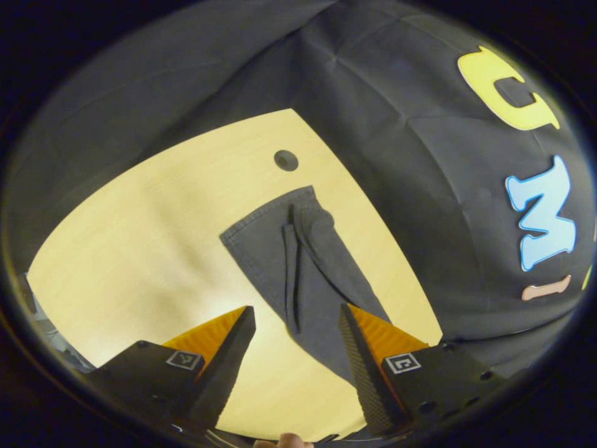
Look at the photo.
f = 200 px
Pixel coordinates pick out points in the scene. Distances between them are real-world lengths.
The straight-line distance between point <220, 294> and point <334, 83> is 77.2 centimeters.
From the viewpoint of this photo, point <220, 294> is 28.2 centimeters away.
Point <337, 101> and point <299, 270> sit about 63.4 centimeters from each other.
The camera is separated from point <337, 101> by 56.2 centimeters.
The distance of point <453, 145> from point <464, 175> is about 10.4 centimeters.
Point <299, 270> has a depth from the camera of 34.8 centimeters.
